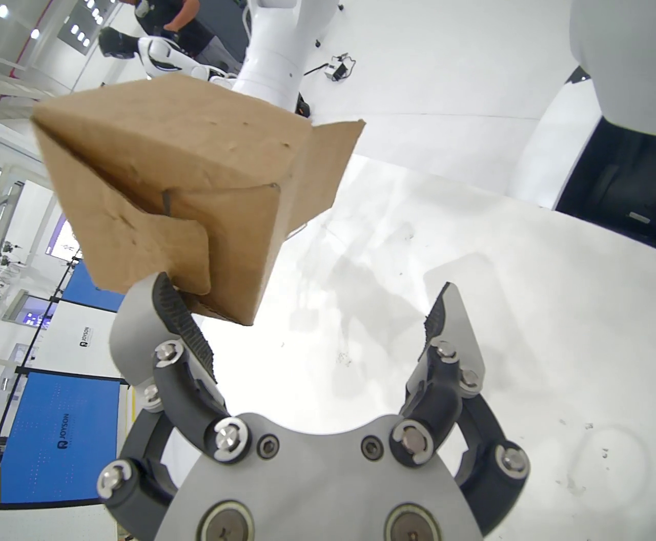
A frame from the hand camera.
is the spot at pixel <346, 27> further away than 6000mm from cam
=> no
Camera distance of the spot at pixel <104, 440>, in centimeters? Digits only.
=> 228
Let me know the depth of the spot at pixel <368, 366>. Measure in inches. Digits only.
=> 12
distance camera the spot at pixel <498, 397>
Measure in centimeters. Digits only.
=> 22
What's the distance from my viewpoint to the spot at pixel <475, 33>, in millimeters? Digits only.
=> 1294
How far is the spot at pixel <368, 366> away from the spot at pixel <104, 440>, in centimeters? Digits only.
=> 333
